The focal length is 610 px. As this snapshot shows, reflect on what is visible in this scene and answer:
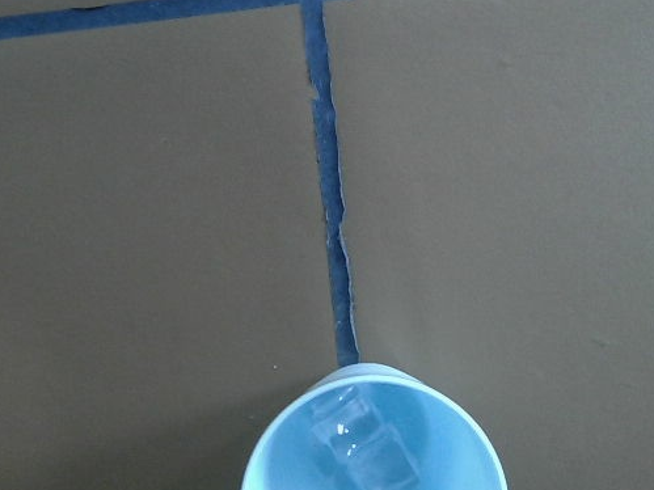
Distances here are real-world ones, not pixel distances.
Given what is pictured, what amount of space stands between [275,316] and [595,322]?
0.14m

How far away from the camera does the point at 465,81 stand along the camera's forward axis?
256mm

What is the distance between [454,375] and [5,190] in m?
0.21

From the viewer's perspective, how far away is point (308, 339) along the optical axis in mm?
258

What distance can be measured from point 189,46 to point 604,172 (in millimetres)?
185

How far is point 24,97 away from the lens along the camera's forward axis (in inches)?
10.48

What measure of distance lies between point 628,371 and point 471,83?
0.14 metres

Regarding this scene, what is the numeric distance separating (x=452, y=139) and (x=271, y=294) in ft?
0.33

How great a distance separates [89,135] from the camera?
0.867 feet

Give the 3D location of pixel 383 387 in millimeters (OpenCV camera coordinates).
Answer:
(23, 59, 250)

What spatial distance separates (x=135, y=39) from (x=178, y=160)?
55 millimetres

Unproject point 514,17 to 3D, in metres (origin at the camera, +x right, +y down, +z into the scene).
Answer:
(0.080, -0.097, 0.256)

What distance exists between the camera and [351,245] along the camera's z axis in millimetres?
258

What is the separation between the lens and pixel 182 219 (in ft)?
0.86

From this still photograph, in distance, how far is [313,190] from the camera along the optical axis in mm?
259

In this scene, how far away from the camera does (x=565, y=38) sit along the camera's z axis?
255 mm

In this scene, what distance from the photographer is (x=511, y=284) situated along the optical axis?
254 millimetres

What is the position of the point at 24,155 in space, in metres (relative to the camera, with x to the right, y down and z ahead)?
(-0.130, -0.039, 0.266)
